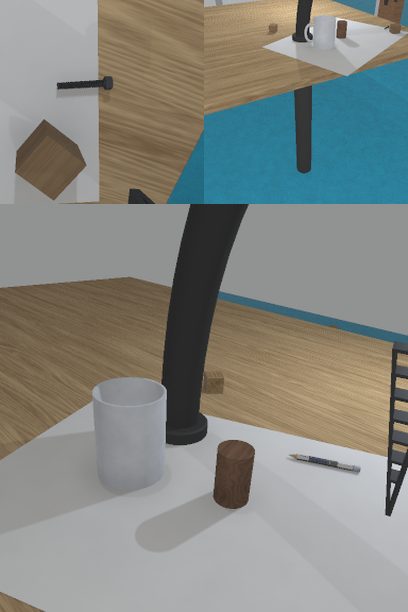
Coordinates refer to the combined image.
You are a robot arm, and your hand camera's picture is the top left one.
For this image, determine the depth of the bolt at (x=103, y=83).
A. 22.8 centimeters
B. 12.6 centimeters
A

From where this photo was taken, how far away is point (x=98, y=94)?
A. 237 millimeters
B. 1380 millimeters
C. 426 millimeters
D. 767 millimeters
A

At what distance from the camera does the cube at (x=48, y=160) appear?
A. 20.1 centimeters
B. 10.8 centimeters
A

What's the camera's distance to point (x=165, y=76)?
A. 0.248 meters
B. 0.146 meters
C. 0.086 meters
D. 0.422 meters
A

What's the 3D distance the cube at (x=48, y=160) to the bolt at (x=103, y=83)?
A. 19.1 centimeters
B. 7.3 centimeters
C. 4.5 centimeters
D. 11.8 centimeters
B

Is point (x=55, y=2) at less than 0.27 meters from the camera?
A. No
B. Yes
B

